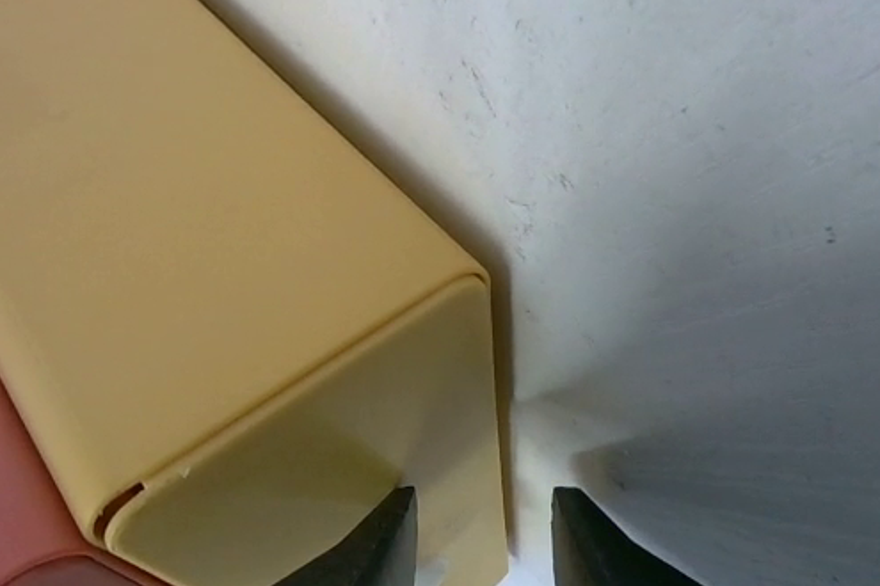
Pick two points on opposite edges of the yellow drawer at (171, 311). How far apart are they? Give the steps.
Physical span ≈ 7.1 cm
Edge pixels: (40, 451), (339, 133)
Span in pixels = √((339 − 40)² + (451 − 133)²) = 436 px
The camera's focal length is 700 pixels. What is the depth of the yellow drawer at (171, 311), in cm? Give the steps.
Distance from the camera = focal length × physical span / span in pixels = 700 × 7.1 / 436 = 11.4 cm
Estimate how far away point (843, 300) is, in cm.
6.6
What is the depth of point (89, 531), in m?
0.089
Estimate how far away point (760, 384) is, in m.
0.085
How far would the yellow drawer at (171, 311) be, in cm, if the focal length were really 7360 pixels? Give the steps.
Distance from the camera = focal length × physical span / span in pixels = 7360 × 7.1 / 436 = 119.9 cm
